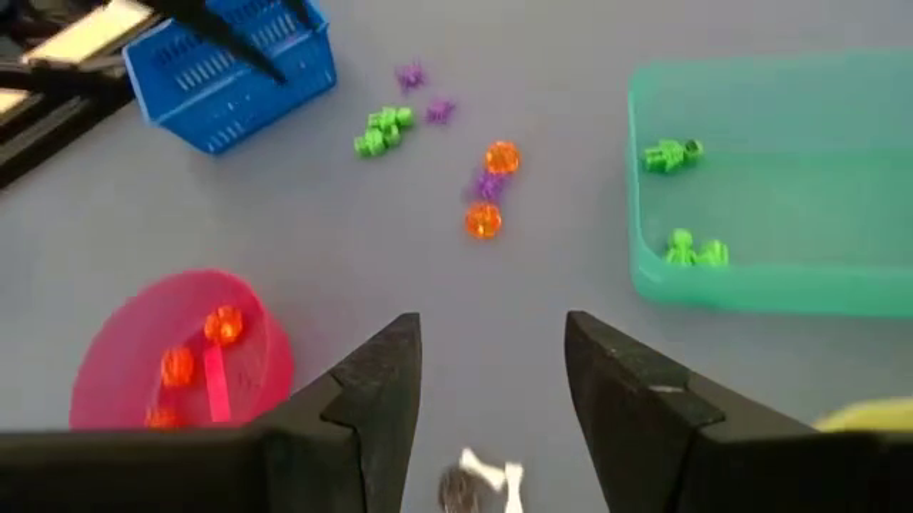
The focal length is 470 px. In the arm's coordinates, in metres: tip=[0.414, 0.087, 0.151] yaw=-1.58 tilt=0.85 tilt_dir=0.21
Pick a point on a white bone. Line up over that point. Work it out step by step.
White bone: at (490, 472)
Spot straight below the gripper: (548, 420)
Error right in the picture: about -0.031 m
Error up in the picture: about -0.025 m
Picture right, in the arm's axes = (cos(yaw), sin(yaw)) = (cos(-1.58), sin(-1.58)) = (-0.009, -1.000)
Picture up, in the arm's axes = (-sin(yaw), cos(yaw)) = (1.000, -0.009)
Move = error right * picture right + error up * picture up = -0.031 * (-0.009, -1.000) + (-0.025) * (1.000, -0.009) = (-0.025, 0.031) m
Goal = tip + move = (0.414, 0.087) + (-0.025, 0.031) = (0.389, 0.118) m
Length of the move = sqrt((-0.025)^2 + 0.031^2) = 0.040 m
Lined up already (within 0.02 m)? 0.040 >= 0.02, so no
